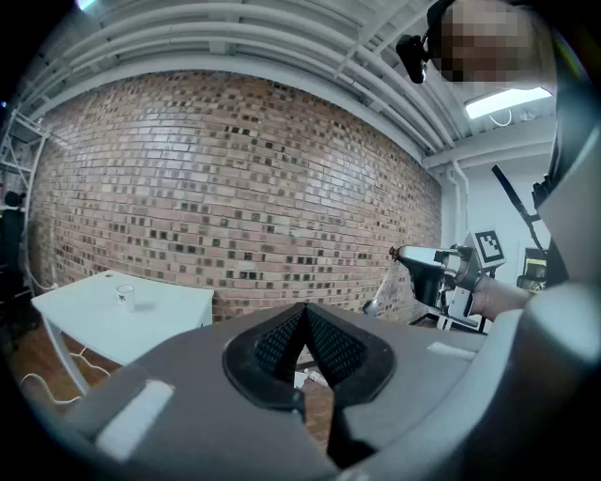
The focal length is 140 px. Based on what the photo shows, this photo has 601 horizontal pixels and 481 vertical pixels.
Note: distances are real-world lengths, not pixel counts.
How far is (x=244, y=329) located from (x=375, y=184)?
4.579 feet

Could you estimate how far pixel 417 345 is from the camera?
0.05 metres

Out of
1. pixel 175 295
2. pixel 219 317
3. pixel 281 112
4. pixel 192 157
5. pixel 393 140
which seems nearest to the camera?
pixel 175 295

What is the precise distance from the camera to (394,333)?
6.2 cm

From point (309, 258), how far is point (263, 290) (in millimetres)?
370

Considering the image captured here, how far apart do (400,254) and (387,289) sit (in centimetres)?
138.3

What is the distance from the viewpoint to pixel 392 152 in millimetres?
1263

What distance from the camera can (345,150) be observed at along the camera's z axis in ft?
3.38

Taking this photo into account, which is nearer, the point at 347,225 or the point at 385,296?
the point at 347,225

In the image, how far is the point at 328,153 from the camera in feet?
3.21

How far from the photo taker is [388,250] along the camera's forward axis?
1254mm

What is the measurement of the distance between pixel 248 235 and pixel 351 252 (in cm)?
77.5

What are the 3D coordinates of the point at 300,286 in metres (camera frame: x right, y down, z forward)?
(-0.005, 0.340, 0.949)

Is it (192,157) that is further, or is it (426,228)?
(426,228)

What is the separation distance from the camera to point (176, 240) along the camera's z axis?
665 millimetres

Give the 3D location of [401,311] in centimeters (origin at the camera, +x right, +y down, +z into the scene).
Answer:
(124.7, 93.4, 144.3)

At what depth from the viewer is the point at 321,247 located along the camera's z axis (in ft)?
3.25

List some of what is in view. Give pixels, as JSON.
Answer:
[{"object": "spoon", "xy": [374, 303]}]
